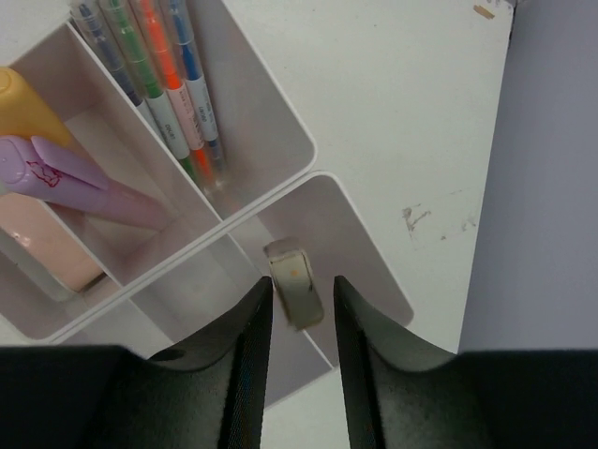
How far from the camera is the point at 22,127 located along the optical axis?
0.453 feet

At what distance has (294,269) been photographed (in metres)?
0.13

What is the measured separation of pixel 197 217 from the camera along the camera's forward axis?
18.2cm

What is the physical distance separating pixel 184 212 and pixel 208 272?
6.0cm

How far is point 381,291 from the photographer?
7.57 inches

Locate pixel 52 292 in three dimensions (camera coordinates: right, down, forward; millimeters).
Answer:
(-152, 42, 227)

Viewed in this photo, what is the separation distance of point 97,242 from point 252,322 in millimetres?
140

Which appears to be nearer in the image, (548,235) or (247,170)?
(247,170)

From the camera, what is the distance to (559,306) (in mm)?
348

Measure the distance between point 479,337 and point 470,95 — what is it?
0.27m

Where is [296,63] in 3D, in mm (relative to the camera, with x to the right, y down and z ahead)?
(-2, -129, 297)

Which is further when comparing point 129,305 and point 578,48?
point 578,48

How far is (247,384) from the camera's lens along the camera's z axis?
0.255ft

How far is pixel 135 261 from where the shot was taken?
0.695 feet

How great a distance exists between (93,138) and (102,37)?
0.358ft

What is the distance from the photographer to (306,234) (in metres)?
0.22

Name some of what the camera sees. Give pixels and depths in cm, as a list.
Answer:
- pale eraser (291, 270): 13.0 cm
- purple marker (83, 179): 15.7 cm

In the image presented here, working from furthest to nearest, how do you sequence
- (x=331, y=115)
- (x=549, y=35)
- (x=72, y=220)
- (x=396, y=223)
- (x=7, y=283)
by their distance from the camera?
(x=549, y=35), (x=396, y=223), (x=331, y=115), (x=7, y=283), (x=72, y=220)
